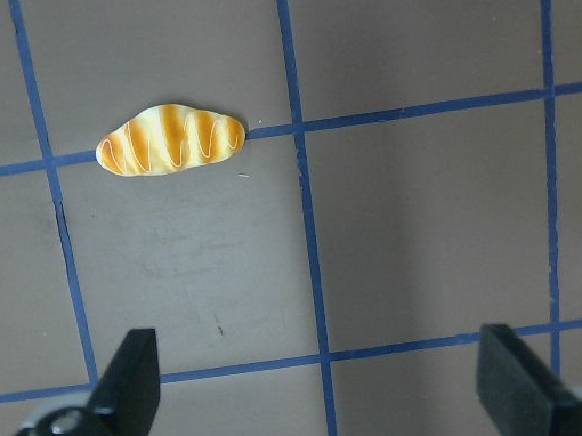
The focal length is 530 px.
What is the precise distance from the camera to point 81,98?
49.3 cm

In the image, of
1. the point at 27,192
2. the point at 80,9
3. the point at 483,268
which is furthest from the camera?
the point at 483,268

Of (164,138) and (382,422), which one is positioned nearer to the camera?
(164,138)

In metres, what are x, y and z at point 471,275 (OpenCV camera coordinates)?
(0.183, 0.058, 0.547)

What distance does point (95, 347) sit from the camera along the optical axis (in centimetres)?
54.9

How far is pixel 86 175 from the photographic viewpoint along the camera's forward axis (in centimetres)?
50.9

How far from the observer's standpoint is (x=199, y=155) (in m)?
0.483

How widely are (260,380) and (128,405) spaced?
0.468 meters

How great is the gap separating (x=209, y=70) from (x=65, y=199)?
7.37 inches

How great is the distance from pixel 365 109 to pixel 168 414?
0.377 m

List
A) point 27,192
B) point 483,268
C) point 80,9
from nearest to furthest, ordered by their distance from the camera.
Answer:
point 80,9 < point 27,192 < point 483,268

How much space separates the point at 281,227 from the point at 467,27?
0.256m

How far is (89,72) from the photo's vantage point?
488 mm

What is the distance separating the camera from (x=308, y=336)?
0.555 m

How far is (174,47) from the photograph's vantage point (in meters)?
0.486

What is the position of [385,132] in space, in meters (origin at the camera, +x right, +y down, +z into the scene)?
(0.090, -0.081, 0.512)

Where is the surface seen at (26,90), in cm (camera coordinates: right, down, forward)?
(-24.6, -11.9, 48.9)

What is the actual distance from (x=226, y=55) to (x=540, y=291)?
1.289 feet

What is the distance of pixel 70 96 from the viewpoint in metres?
0.492

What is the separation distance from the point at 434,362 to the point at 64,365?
385mm

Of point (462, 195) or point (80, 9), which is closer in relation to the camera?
point (80, 9)

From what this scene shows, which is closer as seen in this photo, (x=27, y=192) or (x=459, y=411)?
(x=27, y=192)

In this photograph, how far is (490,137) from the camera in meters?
0.516
